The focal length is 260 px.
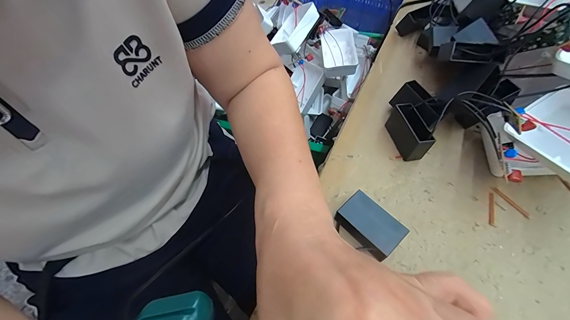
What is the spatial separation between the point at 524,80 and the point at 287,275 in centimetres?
30.7

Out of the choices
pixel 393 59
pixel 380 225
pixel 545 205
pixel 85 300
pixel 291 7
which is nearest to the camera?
pixel 380 225

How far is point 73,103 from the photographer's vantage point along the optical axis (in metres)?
0.168

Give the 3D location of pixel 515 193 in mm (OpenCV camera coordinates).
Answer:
(202, 29, 232)

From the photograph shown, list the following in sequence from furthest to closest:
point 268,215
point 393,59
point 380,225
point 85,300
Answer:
point 393,59 → point 85,300 → point 380,225 → point 268,215

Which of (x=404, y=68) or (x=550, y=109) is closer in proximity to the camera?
(x=550, y=109)

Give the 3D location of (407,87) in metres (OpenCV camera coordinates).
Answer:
(0.121, -0.071, 0.261)

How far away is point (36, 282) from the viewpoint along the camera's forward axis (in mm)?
298

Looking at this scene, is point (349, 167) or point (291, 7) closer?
point (349, 167)

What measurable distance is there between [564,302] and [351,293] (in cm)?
18.9

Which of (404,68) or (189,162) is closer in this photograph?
(189,162)

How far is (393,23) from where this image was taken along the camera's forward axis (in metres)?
0.393

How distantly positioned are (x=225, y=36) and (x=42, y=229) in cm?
20.3

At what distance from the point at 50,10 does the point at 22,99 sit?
55 millimetres

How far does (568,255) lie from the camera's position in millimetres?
202

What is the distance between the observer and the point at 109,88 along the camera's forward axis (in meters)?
0.175

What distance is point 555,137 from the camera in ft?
0.674

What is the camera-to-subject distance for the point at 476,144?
26.6 centimetres

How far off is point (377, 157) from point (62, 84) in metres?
0.249

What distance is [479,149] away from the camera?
0.262 m

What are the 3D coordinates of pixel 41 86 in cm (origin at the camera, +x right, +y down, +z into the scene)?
(-14.3, -4.3, 15.6)

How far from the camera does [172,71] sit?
0.203 meters

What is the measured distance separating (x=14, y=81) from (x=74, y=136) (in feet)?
0.139
